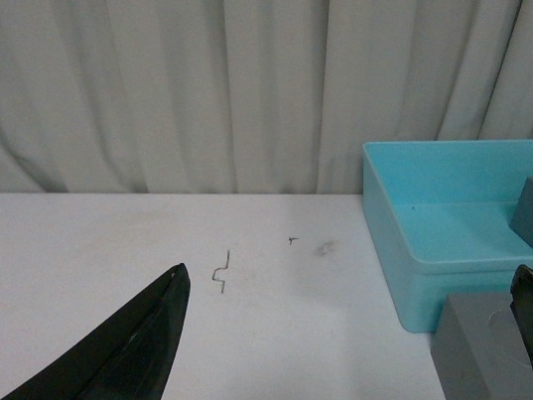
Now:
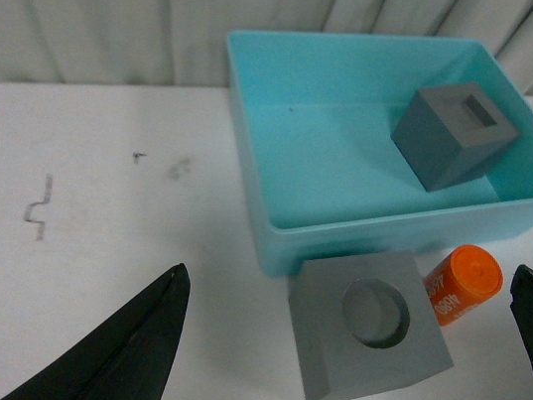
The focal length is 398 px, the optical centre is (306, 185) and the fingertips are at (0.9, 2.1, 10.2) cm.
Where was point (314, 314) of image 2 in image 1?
[464, 333]
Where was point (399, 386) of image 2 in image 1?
out of view
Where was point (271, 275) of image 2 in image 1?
[412, 331]
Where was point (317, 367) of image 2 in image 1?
[471, 387]
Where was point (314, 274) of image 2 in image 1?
[458, 303]
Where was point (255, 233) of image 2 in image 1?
[395, 290]
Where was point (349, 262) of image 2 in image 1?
[491, 296]
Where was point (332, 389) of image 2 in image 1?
[491, 392]
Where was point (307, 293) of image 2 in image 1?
[453, 319]
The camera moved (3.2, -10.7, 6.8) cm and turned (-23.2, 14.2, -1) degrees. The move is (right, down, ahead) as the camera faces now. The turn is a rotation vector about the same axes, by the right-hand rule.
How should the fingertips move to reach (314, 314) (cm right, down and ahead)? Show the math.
Match in image 1: (464, 333)
Lens distortion: small
With the camera's turn undone = (464, 333) rotated by (23.2, -14.2, 1) degrees = (350, 163)
Parallax in y = 163 - 314 = -151 px
Pixels from centre = 163 - 185 = -22 px
Depth = (focal length · move down - pixels from centre · move ahead) / parallax = (398 · (-10.7) - (-22) · 6.8) / (-151) = (-4258.6 - (-149.6)) / (-151) = -4109 / (-151) = 27.2 cm
Right of the camera = (x - centre x) · depth / focal length = (314 - 306) · 27.2 / 398 = 0.5 cm
Down from the camera = (y - centre y) · depth / focal length = (314 - 185) · 27.2 / 398 = 8.8 cm
Offset = (right, down, depth) - fingertips = (0.5, 8.8, 27.2) - (0.9, 2.1, 10.2) = (-0.4, 6.7, 17.0) cm
If I closed now, would that point be between the fingertips? no
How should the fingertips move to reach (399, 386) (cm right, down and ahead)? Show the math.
Match in image 1: out of view, so can't triangulate
Estimated depth ≈ 30.4 cm
Right of the camera ≈ 7.2 cm
Down from the camera ≈ 15.5 cm
Offset = (right, down, depth) - fingertips = (7.2, 15.5, 30.4) - (0.9, 2.1, 10.2) = (6.3, 13.4, 20.2) cm
If I closed now, would that point be between the fingertips? no
